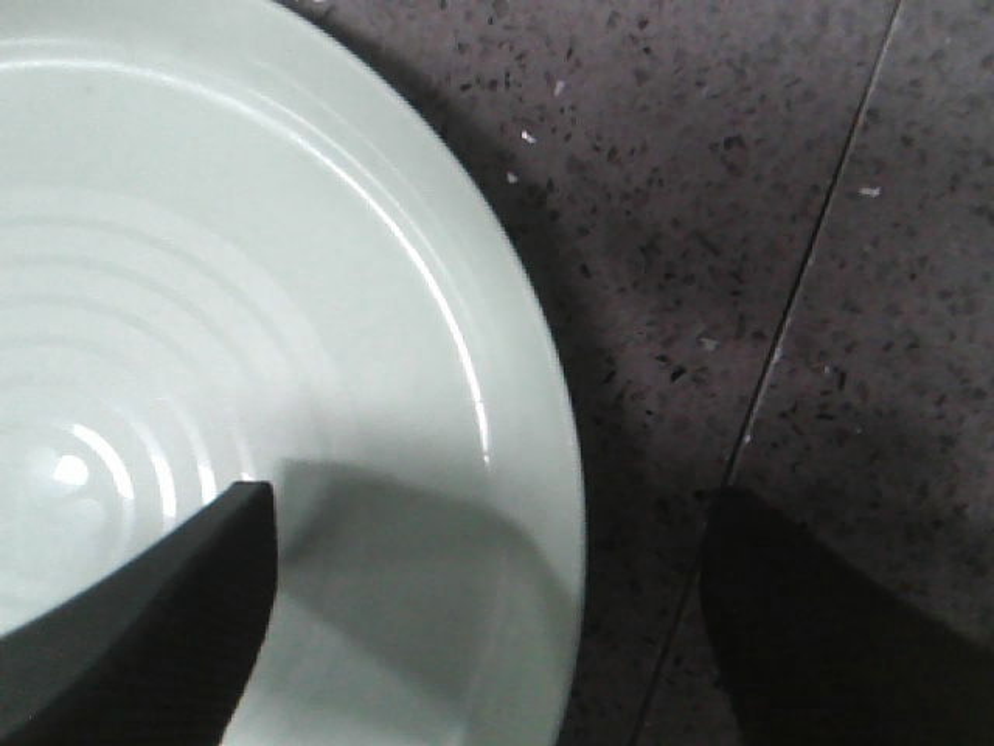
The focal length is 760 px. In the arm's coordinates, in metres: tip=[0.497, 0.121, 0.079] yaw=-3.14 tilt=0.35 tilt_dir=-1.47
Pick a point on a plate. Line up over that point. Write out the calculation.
Plate: at (260, 283)
Where the gripper would land: (502, 510)
Gap right in the picture ≈ -0.047 m
Gap up in the picture ≈ 0.040 m
Picture right, in the arm's axes = (cos(yaw), sin(yaw)) = (cos(-3.14), sin(-3.14)) = (-1.000, -0.002)
Picture up, in the arm's axes = (-sin(yaw), cos(yaw)) = (0.002, -1.000)
Move = gap right × picture right + gap up × picture up = -0.047 × (-1.000, -0.002) + 0.040 × (0.002, -1.000) = (0.047, -0.040) m
Target = tip + move = (0.497, 0.121) + (0.047, -0.040) = (0.544, 0.081) m
Distance to move = √(0.047² + (-0.040)²) = 0.062 m
Lined up before moving (within 0.02 m)? 0.062 ≥ 0.02, so no
